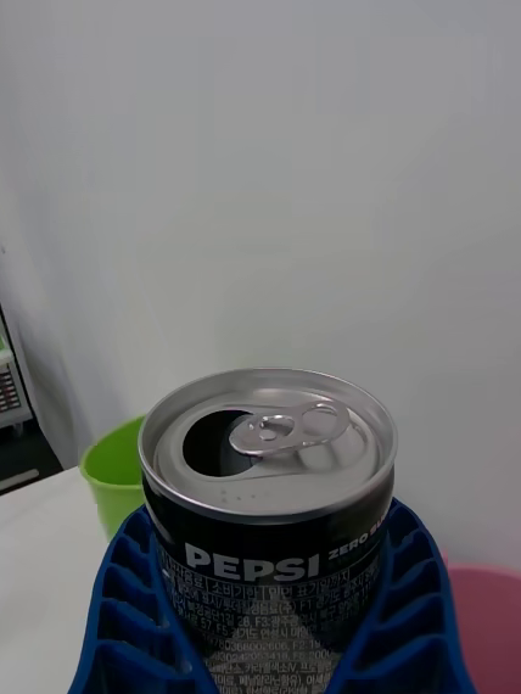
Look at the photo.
How much farther the point at (135, 219) is than the point at (261, 323) from the camera: 0.196 m.
The point at (362, 270) has a depth from the camera of 0.328 m.
Given the point at (320, 67) and the point at (236, 238), the farther one from the lens is the point at (236, 238).
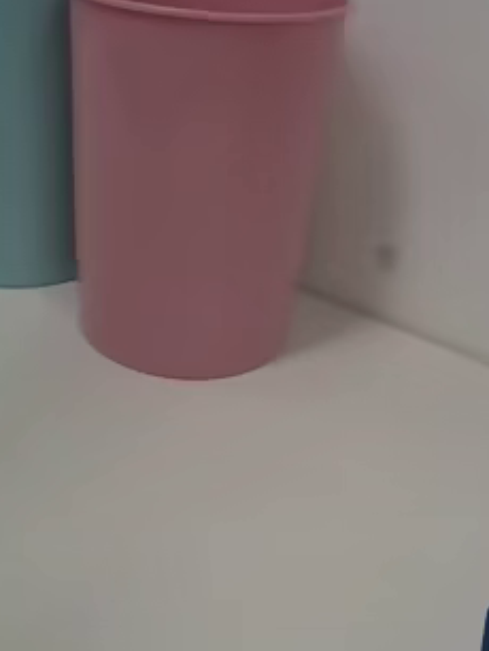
The point at (445, 577) has a depth from the camera of 0.412 m.
Given the point at (288, 305) and the point at (360, 547), the farther one from the lens is the point at (288, 305).
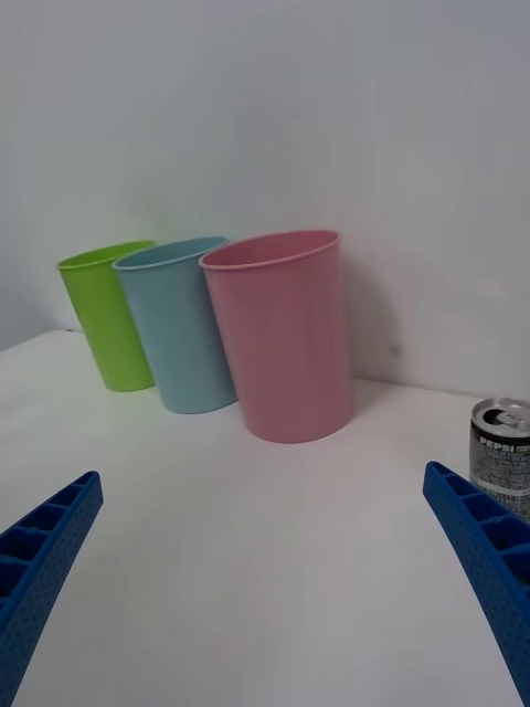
The point at (295, 445) has a depth from the camera of 0.515 m.
Given the point at (113, 649) and the point at (135, 17), the farther one from the lens is the point at (135, 17).
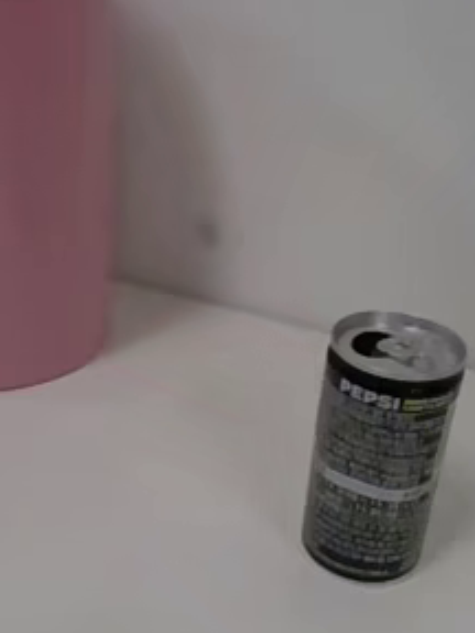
The point at (324, 631) has a depth from the camera of 0.331 m.
Given the point at (51, 537) and the point at (262, 262), the farther one from the lens is the point at (262, 262).
